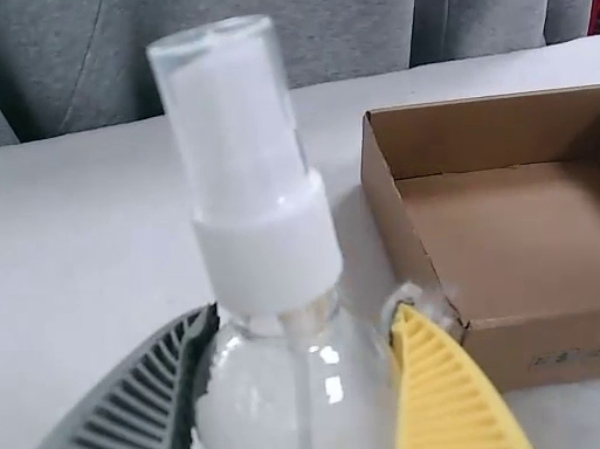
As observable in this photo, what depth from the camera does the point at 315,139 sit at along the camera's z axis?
0.397 m

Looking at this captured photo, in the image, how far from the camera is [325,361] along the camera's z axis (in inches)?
4.04

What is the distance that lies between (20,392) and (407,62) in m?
0.376

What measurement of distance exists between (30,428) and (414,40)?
0.414 m

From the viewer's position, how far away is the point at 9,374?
0.266m

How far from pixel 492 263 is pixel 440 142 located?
86 millimetres

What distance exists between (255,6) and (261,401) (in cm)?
34.3

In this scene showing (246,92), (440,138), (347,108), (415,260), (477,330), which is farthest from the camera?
(347,108)

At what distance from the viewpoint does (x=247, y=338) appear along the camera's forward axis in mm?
105

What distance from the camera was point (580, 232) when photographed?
0.306 metres

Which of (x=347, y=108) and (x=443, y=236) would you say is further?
(x=347, y=108)

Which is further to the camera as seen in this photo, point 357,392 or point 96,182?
point 96,182

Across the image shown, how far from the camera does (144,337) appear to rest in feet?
0.887

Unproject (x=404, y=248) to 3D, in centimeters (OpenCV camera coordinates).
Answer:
(5.3, 1.2, 27.0)

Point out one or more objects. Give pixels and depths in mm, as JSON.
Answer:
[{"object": "spray-topped bottle", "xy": [268, 414], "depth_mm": 101}]

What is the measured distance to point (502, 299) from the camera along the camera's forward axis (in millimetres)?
273

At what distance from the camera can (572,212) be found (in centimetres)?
31.8

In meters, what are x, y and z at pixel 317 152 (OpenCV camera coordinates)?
(0.013, -0.052, 0.385)
